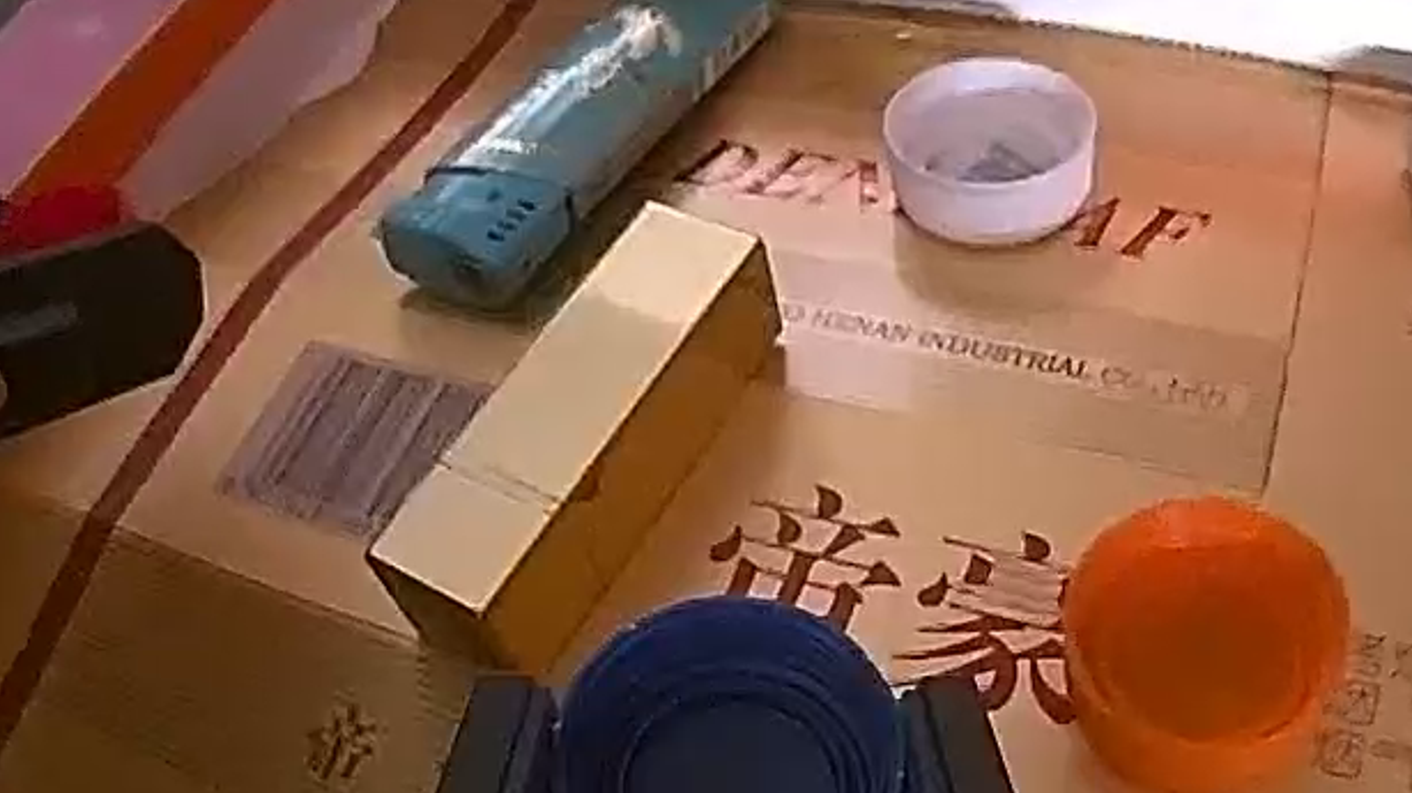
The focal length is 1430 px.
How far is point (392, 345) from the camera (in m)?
0.200
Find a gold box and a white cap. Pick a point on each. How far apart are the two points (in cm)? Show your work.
Gold box: at (582, 421), depth ≈ 16.3 cm
White cap: at (990, 150), depth ≈ 20.0 cm
Difference across the image ≈ 6.5 cm
Depth difference = 20.0 - 16.3 = 3.7 cm
Distance = √(difference across the image² + depth difference²) = √(6.5² + 3.7²) = 7.5 cm
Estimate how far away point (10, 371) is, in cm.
13.4
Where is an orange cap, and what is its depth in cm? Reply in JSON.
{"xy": [1208, 644], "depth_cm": 14.1}
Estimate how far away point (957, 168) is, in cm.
19.9
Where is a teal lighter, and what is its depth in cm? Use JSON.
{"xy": [576, 127], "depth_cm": 21.2}
